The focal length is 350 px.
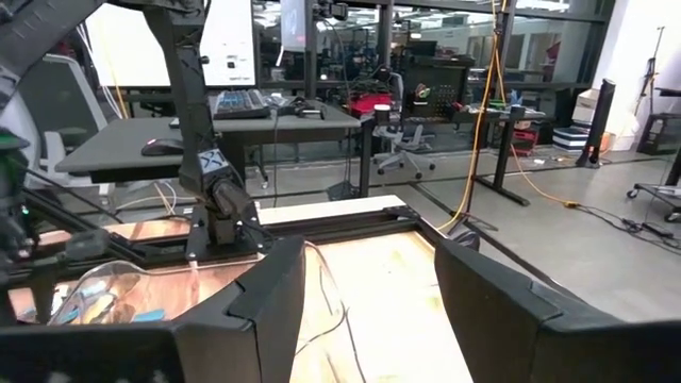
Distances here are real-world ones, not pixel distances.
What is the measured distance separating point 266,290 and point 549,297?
0.06 meters

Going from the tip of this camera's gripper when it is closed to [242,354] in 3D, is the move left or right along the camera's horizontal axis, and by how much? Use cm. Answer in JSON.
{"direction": "left", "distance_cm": 2.6}

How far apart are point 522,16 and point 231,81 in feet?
11.43

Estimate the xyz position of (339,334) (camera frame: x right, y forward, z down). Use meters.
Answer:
(-0.009, 0.432, 0.182)

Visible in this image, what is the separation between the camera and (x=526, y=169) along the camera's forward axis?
3.81 metres

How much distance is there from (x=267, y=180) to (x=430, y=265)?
109.66 inches

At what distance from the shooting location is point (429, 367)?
390 mm

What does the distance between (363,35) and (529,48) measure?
229.6 centimetres

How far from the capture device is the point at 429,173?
140.25 inches

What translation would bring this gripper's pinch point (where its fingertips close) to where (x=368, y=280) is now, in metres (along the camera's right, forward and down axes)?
(0.023, 0.430, 0.123)

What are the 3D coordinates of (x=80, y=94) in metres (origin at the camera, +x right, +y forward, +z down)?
(-1.271, 1.613, -0.458)

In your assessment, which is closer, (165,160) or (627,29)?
(165,160)

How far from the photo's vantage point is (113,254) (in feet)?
1.73

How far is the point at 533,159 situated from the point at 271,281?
183.63 inches

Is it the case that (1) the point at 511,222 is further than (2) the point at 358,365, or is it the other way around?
(1) the point at 511,222

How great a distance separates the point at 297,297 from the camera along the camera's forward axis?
0.289ft

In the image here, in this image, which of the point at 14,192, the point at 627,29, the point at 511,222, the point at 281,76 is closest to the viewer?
the point at 14,192

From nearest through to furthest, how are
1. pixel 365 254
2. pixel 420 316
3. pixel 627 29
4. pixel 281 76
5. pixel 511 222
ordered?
1. pixel 420 316
2. pixel 365 254
3. pixel 511 222
4. pixel 281 76
5. pixel 627 29

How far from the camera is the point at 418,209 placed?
279.0 cm

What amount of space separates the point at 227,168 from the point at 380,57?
332.8cm

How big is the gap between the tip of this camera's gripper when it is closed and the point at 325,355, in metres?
0.34

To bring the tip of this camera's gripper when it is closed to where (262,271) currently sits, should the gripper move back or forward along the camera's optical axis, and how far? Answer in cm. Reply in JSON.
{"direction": "back", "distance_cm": 3.2}

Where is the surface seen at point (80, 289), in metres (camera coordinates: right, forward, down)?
(-0.368, 0.468, 0.137)

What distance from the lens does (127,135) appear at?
1076 millimetres

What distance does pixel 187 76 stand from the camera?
471mm

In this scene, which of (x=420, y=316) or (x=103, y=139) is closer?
(x=420, y=316)

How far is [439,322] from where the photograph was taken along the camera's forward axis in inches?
18.00
